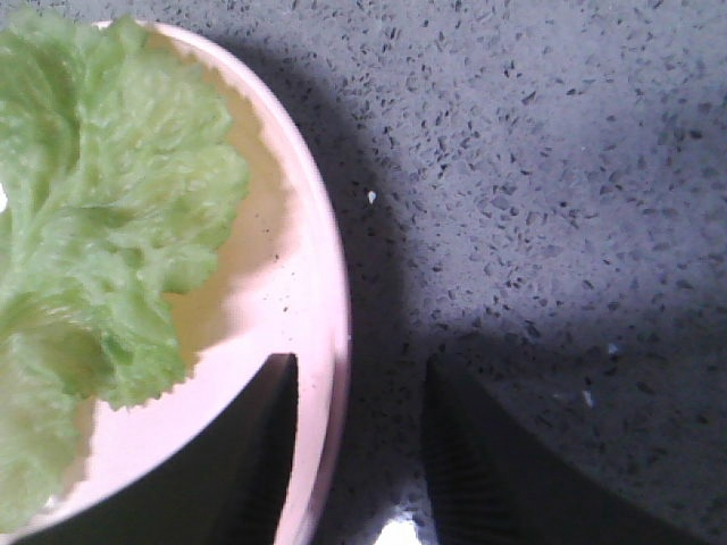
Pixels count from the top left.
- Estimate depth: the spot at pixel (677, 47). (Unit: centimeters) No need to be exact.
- 14 centimeters
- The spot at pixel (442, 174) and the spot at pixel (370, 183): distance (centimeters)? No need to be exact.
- 2 centimeters
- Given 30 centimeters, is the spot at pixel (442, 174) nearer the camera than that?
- Yep
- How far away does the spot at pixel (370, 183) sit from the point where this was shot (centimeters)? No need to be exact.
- 16 centimeters
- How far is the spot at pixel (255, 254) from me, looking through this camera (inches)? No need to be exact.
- 6 inches
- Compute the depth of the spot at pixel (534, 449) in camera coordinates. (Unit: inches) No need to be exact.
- 3 inches
